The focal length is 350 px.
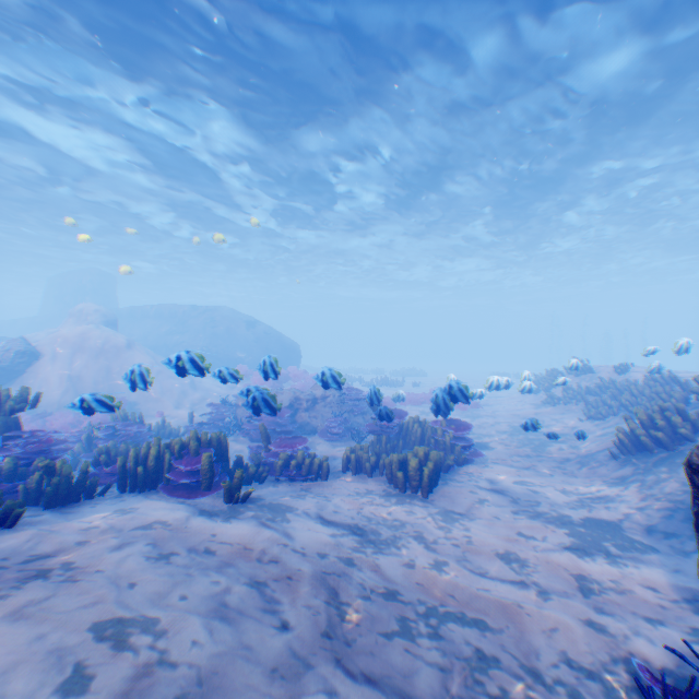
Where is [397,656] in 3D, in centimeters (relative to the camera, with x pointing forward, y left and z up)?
(281, -38, -247)

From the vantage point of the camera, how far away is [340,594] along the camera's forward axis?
134 inches

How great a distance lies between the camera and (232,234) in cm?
2972

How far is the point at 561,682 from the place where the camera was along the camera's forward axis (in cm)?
299

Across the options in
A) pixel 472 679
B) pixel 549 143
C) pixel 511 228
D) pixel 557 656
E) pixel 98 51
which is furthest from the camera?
pixel 511 228

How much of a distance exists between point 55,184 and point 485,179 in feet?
82.9

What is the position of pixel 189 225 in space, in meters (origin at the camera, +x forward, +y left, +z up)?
(27.62, 12.65, 9.80)

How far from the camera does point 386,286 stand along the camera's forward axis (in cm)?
5453

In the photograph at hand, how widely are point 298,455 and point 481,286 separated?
53.0 m

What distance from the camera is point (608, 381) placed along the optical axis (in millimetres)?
13891

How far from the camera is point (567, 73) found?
40.7 feet

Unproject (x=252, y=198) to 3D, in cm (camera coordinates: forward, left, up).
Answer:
(2264, 626, 980)

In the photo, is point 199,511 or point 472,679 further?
point 199,511

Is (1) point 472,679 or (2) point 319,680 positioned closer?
(2) point 319,680

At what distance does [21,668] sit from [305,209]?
2536cm

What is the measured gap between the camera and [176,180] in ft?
66.6

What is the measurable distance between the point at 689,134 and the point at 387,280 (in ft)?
115

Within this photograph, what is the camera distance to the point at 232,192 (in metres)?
21.8

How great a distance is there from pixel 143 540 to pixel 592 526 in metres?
6.57

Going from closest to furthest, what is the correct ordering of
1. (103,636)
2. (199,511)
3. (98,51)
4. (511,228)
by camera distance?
(103,636)
(199,511)
(98,51)
(511,228)

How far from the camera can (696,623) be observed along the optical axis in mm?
3674

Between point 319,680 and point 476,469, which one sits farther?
point 476,469

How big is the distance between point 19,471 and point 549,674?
7.85 meters
